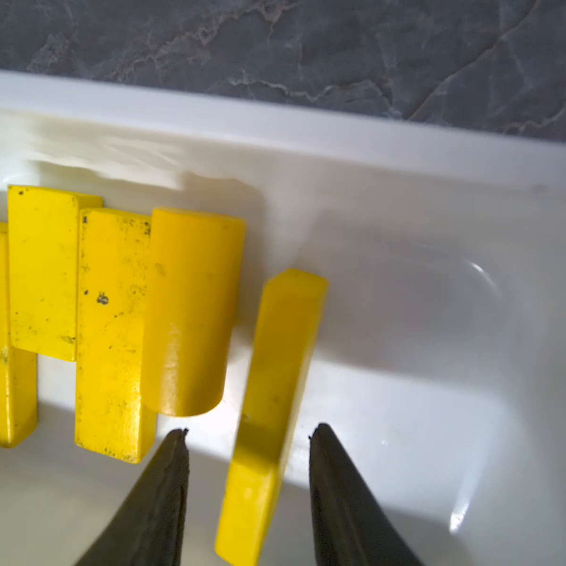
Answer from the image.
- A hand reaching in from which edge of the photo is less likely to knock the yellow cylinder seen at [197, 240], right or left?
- right
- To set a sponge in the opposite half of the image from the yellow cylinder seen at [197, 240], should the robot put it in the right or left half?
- right
